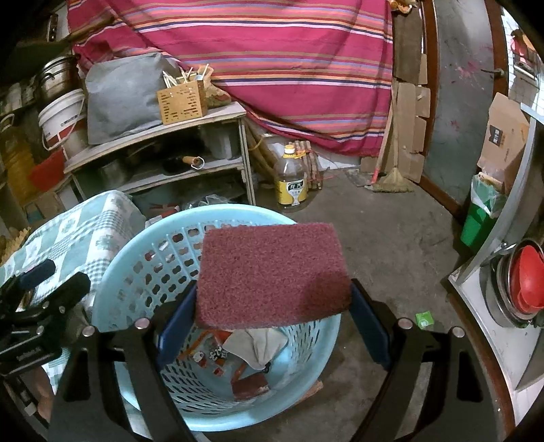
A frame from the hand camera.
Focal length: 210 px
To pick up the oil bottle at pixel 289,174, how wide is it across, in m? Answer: 0.154 m
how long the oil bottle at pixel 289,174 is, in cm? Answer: 30.8 cm
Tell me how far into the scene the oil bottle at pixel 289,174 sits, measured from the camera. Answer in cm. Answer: 98.4 cm
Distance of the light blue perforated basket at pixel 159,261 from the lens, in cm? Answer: 25.4 cm
